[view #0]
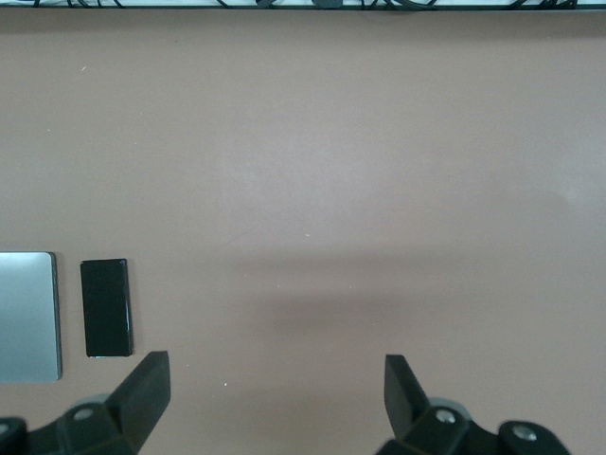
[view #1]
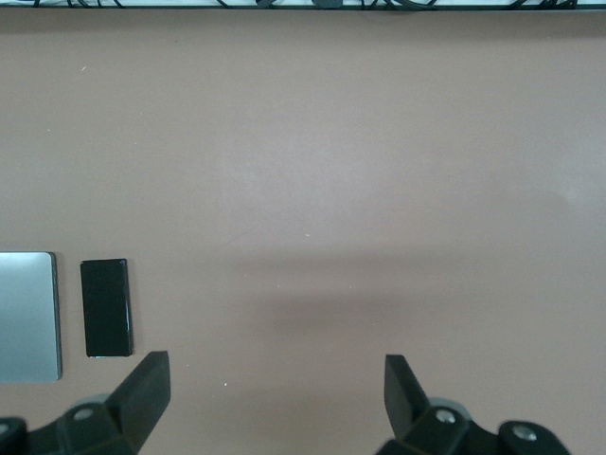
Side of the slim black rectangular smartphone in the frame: left.
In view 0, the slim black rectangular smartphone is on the left.
